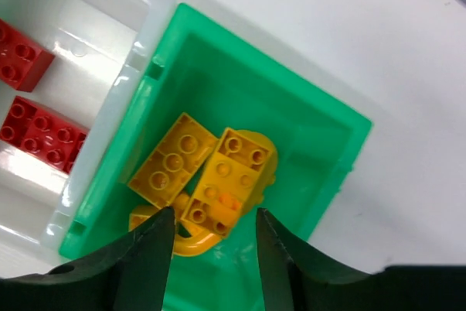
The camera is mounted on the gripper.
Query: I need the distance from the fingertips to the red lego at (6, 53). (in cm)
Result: My estimate: 16.8 cm.
